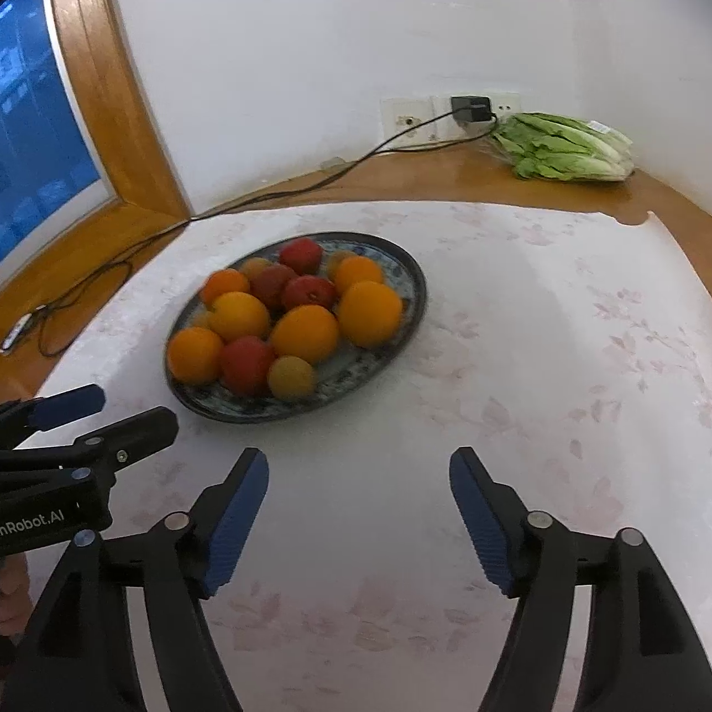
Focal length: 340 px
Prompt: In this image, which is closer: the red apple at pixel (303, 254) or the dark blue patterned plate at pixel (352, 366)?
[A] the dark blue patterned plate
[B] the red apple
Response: A

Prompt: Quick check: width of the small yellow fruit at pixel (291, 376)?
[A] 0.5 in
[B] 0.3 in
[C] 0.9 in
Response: C

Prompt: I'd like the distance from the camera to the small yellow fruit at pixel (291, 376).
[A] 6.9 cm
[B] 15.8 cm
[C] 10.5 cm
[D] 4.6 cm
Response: B

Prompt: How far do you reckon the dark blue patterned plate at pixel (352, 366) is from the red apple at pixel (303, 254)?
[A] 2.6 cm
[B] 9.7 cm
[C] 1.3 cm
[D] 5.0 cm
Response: B

